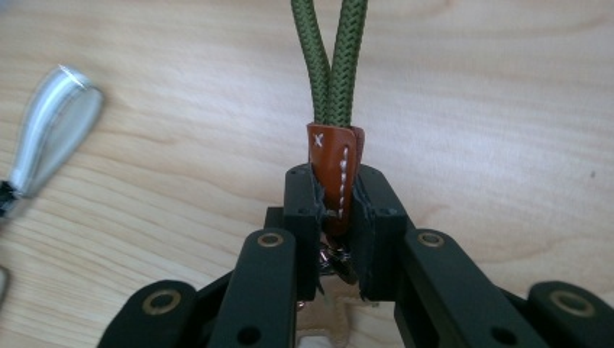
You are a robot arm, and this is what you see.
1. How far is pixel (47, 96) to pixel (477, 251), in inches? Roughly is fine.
Around 8 in.
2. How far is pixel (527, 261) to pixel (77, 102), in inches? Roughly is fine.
Around 9 in.
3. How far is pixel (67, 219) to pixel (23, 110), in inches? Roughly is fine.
Around 3 in.
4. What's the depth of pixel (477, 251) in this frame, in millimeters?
It's about 136 mm away.
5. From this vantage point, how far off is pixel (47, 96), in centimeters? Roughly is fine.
Approximately 15 cm.
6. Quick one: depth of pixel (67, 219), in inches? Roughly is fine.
7 in from the camera.
